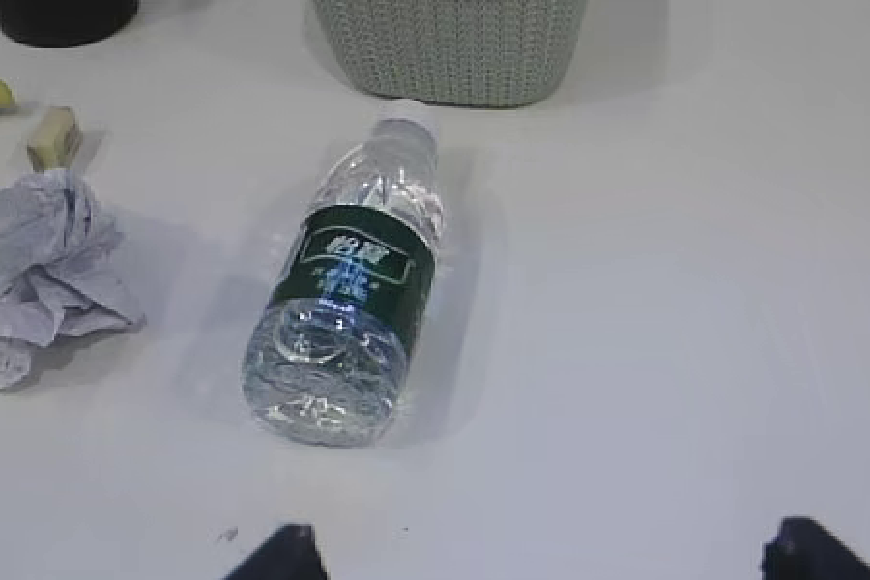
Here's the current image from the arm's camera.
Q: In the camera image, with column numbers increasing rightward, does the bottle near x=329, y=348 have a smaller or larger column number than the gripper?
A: Smaller.
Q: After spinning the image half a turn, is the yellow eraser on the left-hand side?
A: No.
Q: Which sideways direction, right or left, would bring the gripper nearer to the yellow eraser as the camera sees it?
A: Left.
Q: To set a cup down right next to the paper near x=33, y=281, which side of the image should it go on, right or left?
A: Left.
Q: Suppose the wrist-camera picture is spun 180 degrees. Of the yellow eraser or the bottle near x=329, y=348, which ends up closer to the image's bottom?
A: The yellow eraser.
